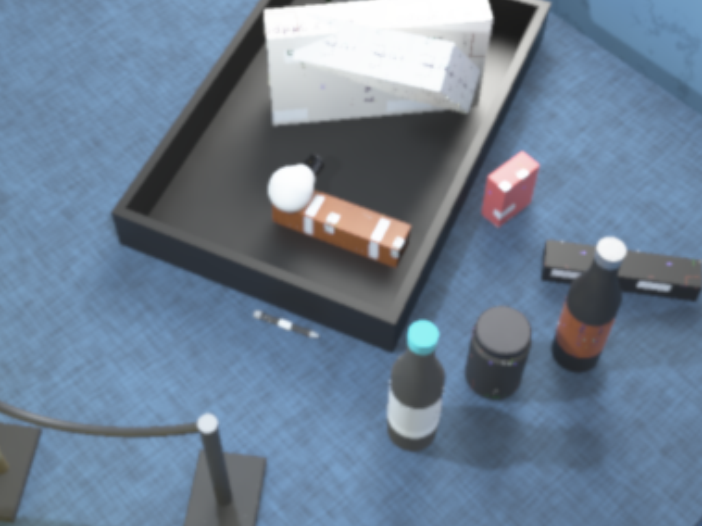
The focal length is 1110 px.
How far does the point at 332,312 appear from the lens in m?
1.390

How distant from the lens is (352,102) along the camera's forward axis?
158.7 centimetres

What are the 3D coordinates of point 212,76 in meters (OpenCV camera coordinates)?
(-0.198, -0.265, 1.562)

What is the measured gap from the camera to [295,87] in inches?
60.85

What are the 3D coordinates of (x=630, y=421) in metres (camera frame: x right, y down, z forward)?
(0.334, 0.188, 1.365)

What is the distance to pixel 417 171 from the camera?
156.4cm

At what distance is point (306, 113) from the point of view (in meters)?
1.595

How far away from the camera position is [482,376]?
1.334 meters

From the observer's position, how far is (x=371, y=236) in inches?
57.22

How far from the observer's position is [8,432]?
133.0cm

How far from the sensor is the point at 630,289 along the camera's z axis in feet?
4.775

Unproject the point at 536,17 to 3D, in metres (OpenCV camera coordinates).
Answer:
(0.272, -0.361, 1.629)
